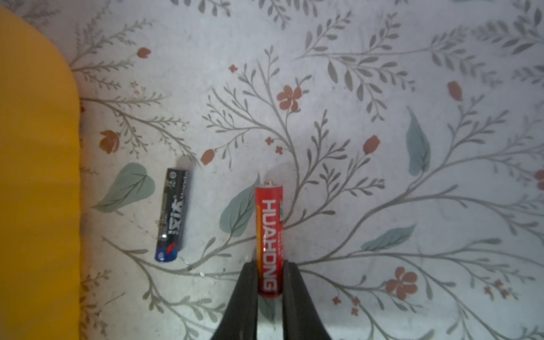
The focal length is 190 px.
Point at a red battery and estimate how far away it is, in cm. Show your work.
Pixel: (269, 232)
Endpoints: (257, 241), (283, 241)
Size in pixels = 283 − 257 = 26 px
Actual size ≈ 1.2 cm
Depth = focal length × actual size ÷ size in pixels = 190 × 1.2 ÷ 26 = 8.8 cm
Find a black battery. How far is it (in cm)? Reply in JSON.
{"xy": [172, 214], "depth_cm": 9.1}
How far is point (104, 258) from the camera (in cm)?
10.0
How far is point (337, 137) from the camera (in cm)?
9.9
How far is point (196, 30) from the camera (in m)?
0.100
